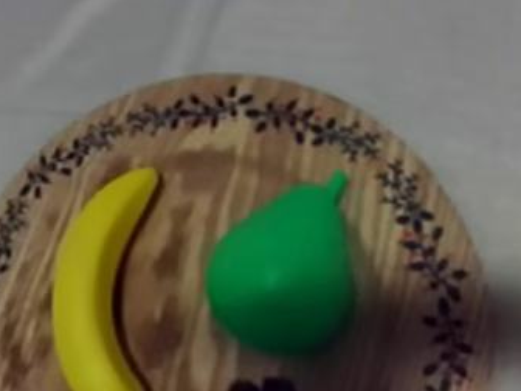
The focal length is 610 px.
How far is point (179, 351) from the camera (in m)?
0.307
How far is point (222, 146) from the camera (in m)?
0.327
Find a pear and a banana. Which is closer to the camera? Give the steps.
Pear: at (282, 276), depth ≈ 26.0 cm
Banana: at (98, 328), depth ≈ 28.9 cm
Compare the depths: 26.0 < 28.9
Closer to the camera: pear
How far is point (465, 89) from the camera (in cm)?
31.9
